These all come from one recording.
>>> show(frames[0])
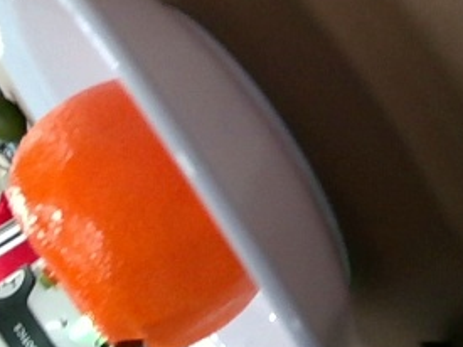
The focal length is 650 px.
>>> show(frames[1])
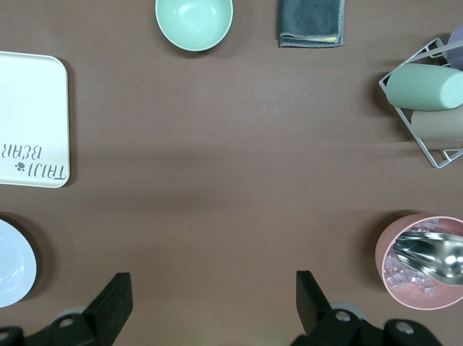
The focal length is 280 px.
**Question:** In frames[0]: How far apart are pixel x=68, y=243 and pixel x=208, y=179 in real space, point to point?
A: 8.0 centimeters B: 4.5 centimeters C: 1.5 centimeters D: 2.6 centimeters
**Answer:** A

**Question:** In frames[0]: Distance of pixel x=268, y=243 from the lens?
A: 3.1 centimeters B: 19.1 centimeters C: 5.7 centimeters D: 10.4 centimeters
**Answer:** D

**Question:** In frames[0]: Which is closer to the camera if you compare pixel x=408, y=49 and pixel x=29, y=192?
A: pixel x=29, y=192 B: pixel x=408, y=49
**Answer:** B

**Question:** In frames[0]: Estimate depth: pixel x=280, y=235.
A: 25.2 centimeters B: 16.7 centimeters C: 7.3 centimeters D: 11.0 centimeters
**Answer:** D

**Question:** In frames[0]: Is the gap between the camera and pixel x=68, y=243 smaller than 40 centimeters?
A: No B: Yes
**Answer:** B

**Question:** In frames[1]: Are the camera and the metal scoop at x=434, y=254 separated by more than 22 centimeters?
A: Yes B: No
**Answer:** A

